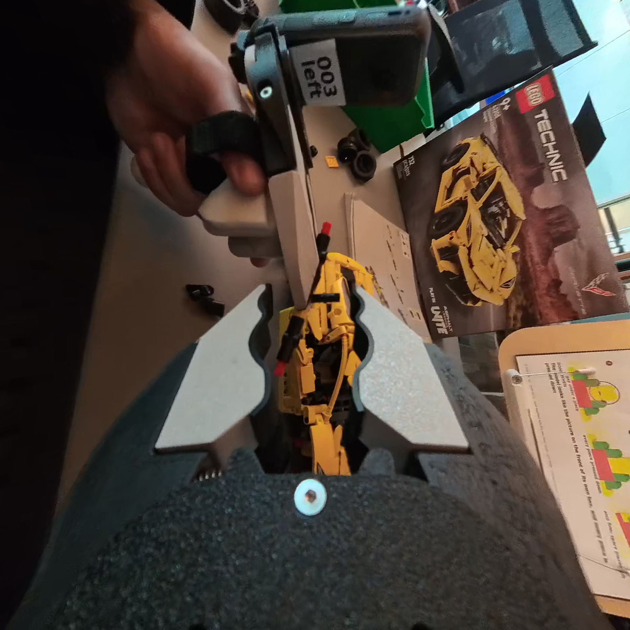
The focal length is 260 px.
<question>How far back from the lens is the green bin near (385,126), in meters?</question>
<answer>The camera is 0.488 meters from the green bin near (385,126).</answer>
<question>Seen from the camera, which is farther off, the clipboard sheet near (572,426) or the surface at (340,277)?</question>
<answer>I'd go with the clipboard sheet near (572,426).</answer>
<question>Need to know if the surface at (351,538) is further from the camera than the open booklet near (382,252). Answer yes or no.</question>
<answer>No</answer>
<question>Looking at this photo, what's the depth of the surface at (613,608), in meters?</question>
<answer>0.306 meters, roughly.</answer>
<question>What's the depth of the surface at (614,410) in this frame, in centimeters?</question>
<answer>Roughly 34.4 centimeters from the viewpoint.</answer>
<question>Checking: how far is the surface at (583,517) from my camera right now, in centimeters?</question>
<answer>I'd say 33.1 centimeters.</answer>
